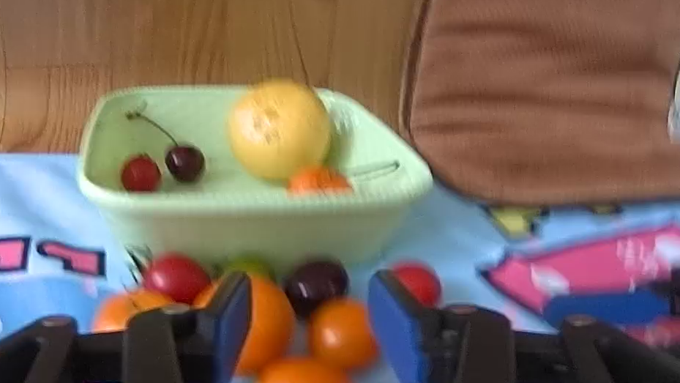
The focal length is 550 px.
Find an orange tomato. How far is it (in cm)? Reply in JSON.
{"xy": [342, 335], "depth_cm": 20.4}
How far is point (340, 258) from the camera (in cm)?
26.4
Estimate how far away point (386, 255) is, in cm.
29.3
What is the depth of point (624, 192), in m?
0.376
